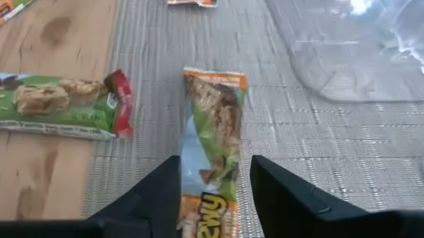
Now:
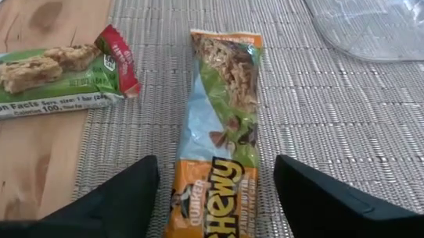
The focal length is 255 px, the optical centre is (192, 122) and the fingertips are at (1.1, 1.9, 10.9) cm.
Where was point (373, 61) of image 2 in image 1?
[340, 101]
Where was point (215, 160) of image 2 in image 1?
[203, 194]
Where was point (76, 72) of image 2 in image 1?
[80, 106]
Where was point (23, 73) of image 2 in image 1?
[36, 98]
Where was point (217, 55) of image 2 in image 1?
[208, 98]
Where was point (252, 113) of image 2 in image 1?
[235, 153]
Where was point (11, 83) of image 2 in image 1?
[24, 104]
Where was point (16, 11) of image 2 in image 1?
[29, 23]
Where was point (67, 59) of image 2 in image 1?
[76, 92]
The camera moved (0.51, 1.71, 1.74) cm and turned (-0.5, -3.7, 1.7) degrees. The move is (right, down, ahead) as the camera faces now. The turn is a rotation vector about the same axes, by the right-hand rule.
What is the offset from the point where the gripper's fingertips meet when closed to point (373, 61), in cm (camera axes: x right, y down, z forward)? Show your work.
Same point in image 1: (340, 101)
Lens distortion: small
Without the rotation = (340, 101) rotated by (0.5, 3.7, -1.7) degrees = (362, 93)
Disparity in y = 93 - 61 = 32 px
Pixels from centre = 93 - 122 = -29 px
Depth = (focal length * move down - pixels from centre * move ahead) / disparity = (255 * 1.71 - (-29) * 1.74) / 32 = (436.05 - (-50.46)) / 32 = 486.51 / 32 = 15.2 cm
Right of the camera ~ 11.0 cm
Down from the camera ~ -3.7 cm
Offset = (right, down, depth) - fingertips = (11.0, -3.7, 15.2) - (1.1, 1.9, 10.9) = (9.9, -5.6, 4.3) cm
If I closed now, would that point be between the fingertips? no
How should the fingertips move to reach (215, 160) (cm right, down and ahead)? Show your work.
Same point in image 1: (203, 194)
Lens distortion: small
Without the rotation = (203, 194) rotated by (0.5, 3.7, -1.7) degrees = (222, 191)
Disparity in y = 191 - 160 = 31 px
Pixels from centre = 191 - 122 = 69 px
Depth = (focal length * move down - pixels from centre * move ahead) / disparity = (255 * 1.71 - 69 * 1.74) / 31 = (436.05 - 120.06) / 31 = 315.99 / 31 = 10.2 cm
Right of the camera = (x - centre x) * depth / focal length = (215 - 192) * 10.2 / 255 = 0.9 cm
Down from the camera = (y - centre y) * depth / focal length = (160 - 122) * 10.2 / 255 = 1.5 cm
Offset = (right, down, depth) - fingertips = (0.9, 1.5, 10.2) - (1.1, 1.9, 10.9) = (-0.2, -0.4, -0.7) cm
If I closed now, would that point be between the fingertips? yes
